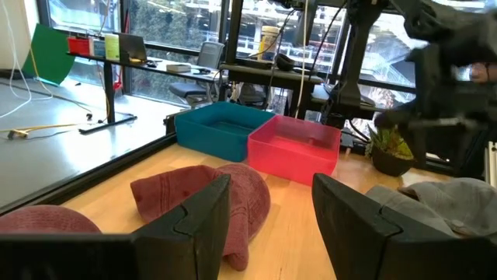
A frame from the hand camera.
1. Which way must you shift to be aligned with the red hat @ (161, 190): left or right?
Left.
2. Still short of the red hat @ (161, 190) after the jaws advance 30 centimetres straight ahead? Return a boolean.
False
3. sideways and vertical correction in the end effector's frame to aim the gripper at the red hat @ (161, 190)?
Left by 13.8 centimetres / down by 13.0 centimetres.
